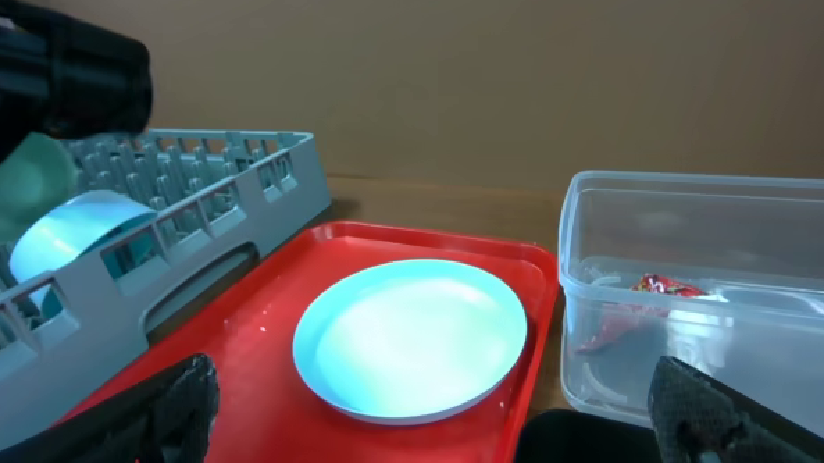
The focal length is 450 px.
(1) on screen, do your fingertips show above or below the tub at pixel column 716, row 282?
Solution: Below
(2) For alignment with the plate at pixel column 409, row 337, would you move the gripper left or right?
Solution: left
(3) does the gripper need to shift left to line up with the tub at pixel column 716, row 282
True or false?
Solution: False
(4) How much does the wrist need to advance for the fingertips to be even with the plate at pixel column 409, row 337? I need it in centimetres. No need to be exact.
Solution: 22
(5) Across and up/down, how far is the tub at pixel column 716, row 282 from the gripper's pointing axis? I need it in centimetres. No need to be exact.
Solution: 25 right and 15 down
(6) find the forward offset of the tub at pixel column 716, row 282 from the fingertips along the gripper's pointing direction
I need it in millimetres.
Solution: 265
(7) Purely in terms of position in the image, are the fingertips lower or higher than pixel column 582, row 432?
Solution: Higher
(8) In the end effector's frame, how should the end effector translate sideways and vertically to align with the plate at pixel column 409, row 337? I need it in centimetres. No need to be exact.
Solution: 2 left and 18 down
